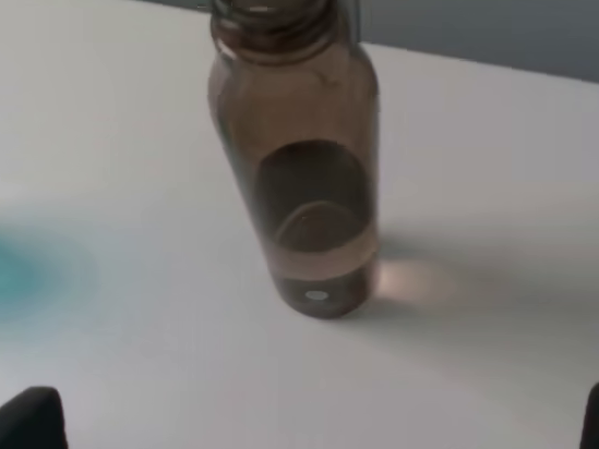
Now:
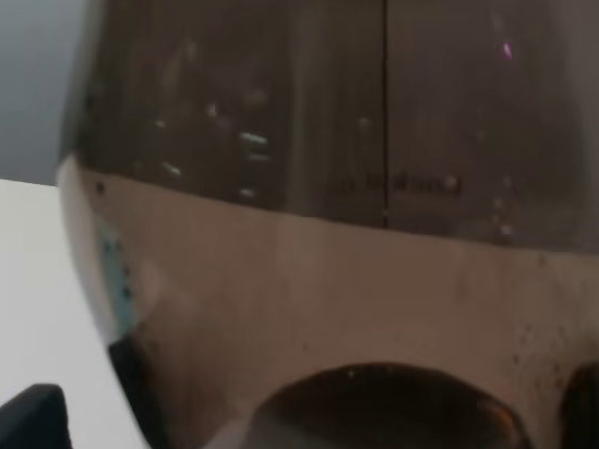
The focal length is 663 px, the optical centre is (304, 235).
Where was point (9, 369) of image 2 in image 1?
[109, 122]
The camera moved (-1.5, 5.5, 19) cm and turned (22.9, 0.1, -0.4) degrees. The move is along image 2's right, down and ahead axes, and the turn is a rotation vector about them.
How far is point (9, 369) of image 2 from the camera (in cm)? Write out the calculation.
In image 1: (109, 122)
Lens distortion: small
Corrected for the turn = (109, 122) rotated by (-22.9, -0.1, 0.4) degrees = (105, 389)
Shift in x = 105 - 9 = 96 px
Pixels from centre = 105 - 304 = -199 px
Depth = (focal length · move right - pixels from centre · move ahead) / shift = (663 · (-1.5) - (-199) · 19) / 96 = (-994.5 - (-3781)) / 96 = 2786.5 / 96 = 29.0 cm
